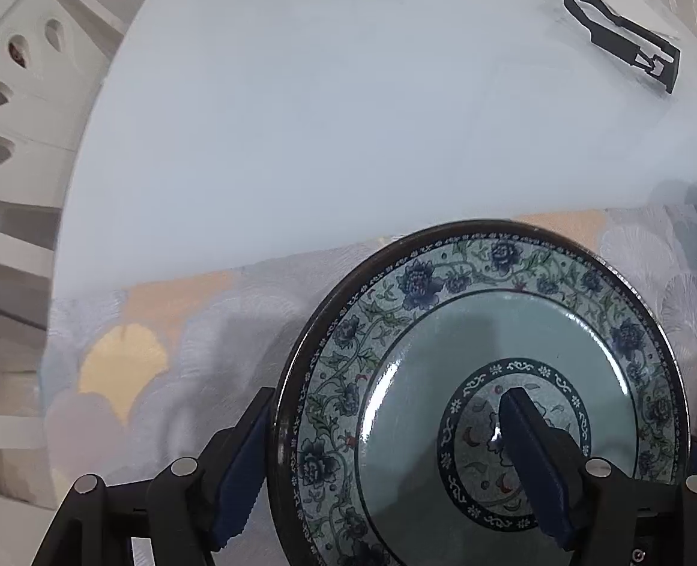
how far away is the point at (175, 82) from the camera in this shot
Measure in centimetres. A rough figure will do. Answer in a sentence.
As far as I can tell, the point at (175, 82) is 21 cm from the camera.

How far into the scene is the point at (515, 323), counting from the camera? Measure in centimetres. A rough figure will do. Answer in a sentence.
The estimated depth of the point at (515, 323) from the camera is 13 cm.

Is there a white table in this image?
yep

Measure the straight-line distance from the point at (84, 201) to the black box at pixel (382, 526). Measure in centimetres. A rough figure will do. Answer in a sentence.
I don't see a black box.

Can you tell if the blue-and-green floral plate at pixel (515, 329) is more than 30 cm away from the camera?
nope

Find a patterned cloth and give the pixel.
(154, 352)

